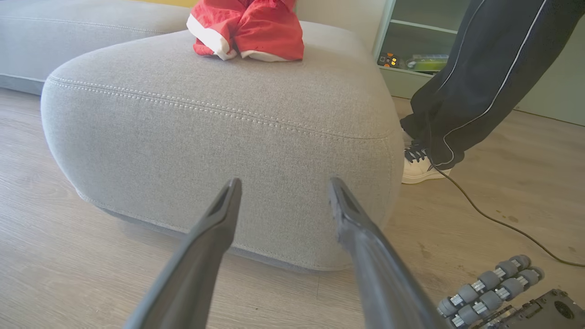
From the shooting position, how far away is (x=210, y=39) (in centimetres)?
31.4

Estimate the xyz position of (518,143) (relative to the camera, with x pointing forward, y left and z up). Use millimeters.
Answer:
(1153, -1225, 78)

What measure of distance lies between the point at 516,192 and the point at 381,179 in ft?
3.000

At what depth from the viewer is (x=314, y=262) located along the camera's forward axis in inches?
13.50

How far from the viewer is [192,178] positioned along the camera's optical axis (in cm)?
30.0

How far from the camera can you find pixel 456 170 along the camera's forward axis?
879 millimetres

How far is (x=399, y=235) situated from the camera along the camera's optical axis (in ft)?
1.920

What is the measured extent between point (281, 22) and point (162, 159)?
264 mm

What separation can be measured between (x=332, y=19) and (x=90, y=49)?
1285mm

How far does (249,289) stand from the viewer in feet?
1.395

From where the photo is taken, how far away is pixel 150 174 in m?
0.315

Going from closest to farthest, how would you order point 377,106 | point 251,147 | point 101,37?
point 251,147 < point 377,106 < point 101,37

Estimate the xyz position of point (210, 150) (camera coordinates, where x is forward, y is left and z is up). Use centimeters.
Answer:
(27.5, 9.8, 1.0)

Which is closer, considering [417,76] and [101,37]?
[101,37]

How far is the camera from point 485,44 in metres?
0.521

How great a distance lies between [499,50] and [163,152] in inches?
28.95

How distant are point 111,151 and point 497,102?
0.830m

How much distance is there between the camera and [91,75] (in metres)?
0.299

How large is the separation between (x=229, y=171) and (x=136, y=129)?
5.28 inches

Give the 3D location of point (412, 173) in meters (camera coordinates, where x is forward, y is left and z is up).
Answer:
(0.768, -0.421, -0.053)

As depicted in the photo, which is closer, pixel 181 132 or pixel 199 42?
pixel 181 132

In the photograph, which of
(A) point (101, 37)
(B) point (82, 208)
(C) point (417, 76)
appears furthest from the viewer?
(C) point (417, 76)

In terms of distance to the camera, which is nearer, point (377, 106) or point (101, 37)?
point (377, 106)
